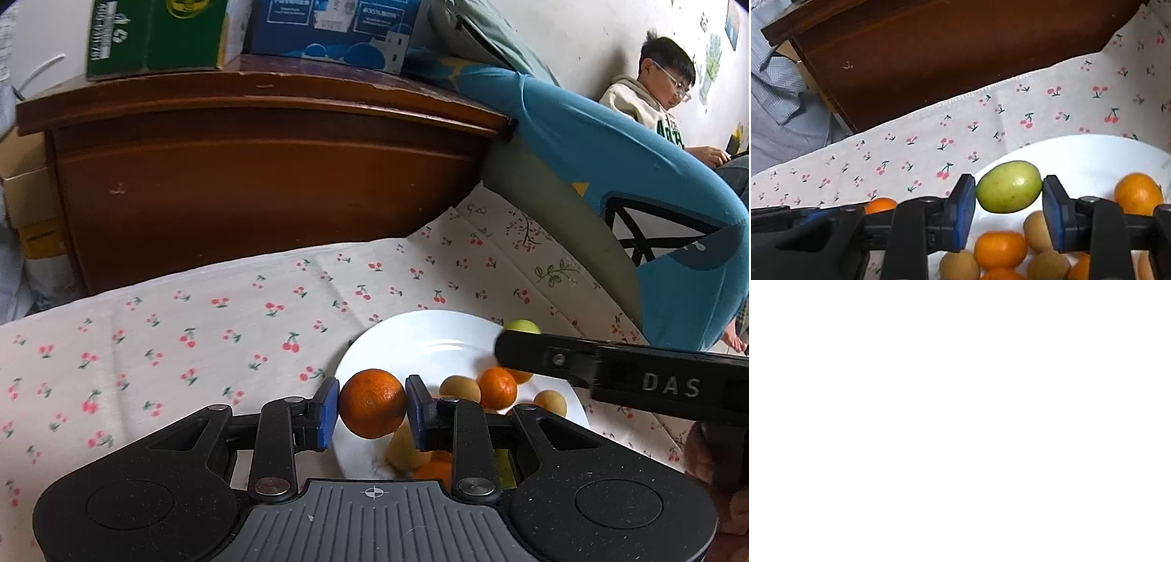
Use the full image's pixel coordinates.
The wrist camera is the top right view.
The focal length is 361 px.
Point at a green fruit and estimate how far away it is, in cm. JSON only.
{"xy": [1009, 193], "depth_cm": 14.0}
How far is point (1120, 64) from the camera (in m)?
0.334
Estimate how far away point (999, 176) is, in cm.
14.4
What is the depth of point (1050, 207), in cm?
11.8
